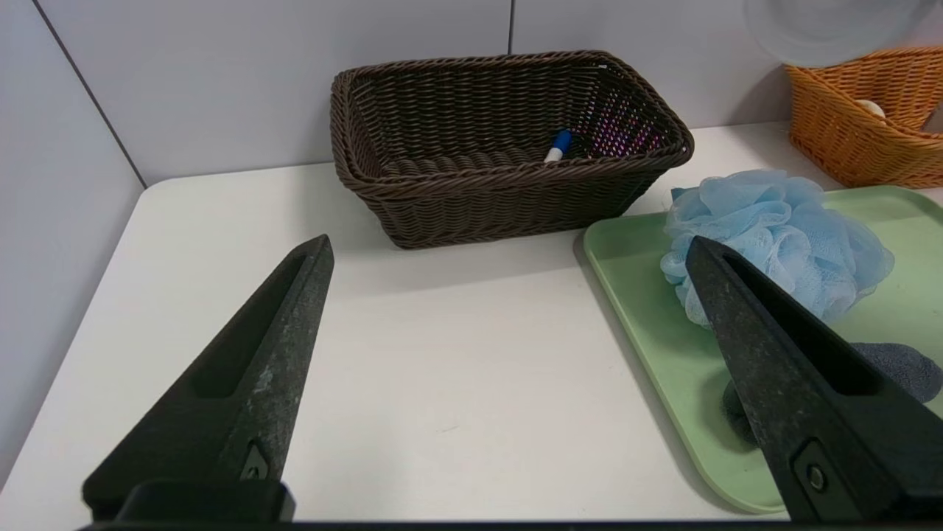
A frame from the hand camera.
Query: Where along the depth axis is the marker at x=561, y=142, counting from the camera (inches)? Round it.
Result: 21
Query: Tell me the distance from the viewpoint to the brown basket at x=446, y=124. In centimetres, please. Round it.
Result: 52
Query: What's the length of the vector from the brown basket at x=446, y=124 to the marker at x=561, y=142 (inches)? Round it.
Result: 5
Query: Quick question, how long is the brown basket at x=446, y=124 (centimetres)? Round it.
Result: 29
